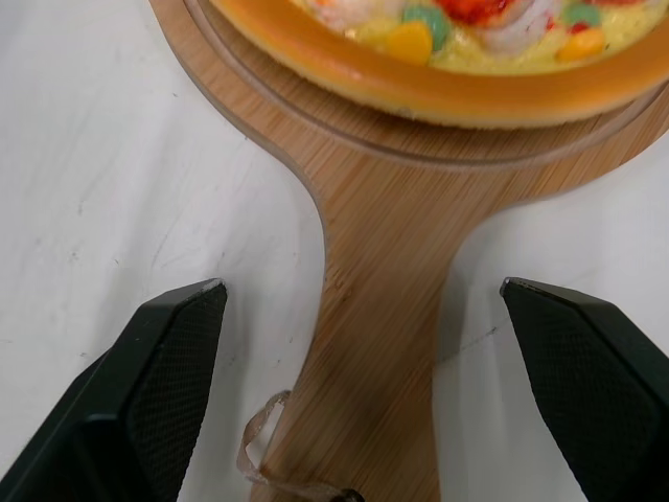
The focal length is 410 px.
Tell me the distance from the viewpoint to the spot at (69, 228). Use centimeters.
10.5cm

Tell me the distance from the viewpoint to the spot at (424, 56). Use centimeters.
9.5cm

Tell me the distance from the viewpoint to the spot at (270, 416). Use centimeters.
9.6cm

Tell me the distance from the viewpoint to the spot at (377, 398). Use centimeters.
9.6cm

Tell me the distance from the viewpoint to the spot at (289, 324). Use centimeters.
10.3cm

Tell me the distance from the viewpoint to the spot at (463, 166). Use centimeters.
10.9cm

